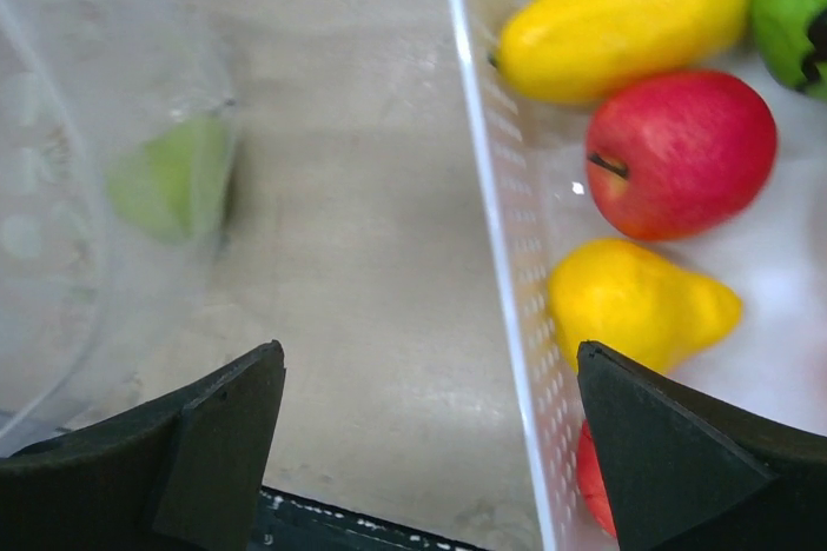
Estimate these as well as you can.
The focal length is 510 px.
Input: Mirror this picture across its vertical midline: is the yellow fruit at (630,303) now left or right of centre?
Output: left
Input: Bucketing x into two bins where bin 0 is the right half, which does the red fruit at (682,132) fall in, column 0 or column 1?
Output: column 0
